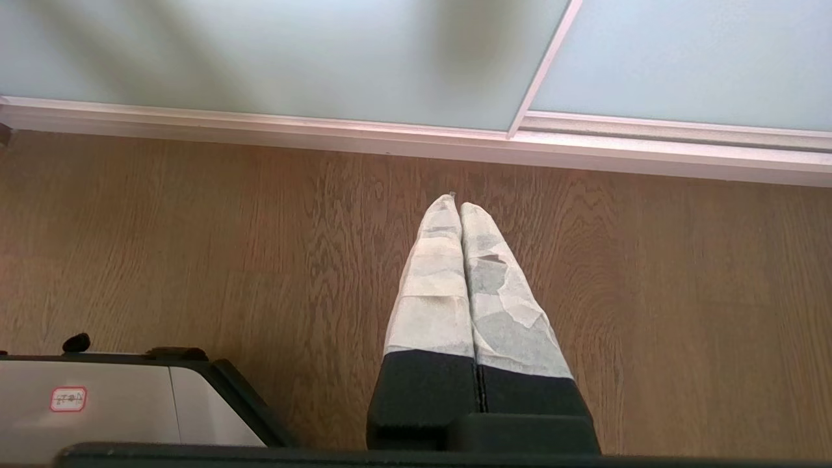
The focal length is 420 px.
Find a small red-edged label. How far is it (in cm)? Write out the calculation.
Position in the image: (67, 398)
Edges: (50, 399), (86, 399)
Span in pixels = 86 - 50 = 36 px
Real span ~ 3.5 cm
Depth = focal length * real span / span in pixels = 420 * 3.5 / 36 = 40.8 cm
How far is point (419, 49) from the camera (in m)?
0.50
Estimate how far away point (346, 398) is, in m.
0.67
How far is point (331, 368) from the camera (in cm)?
67.8
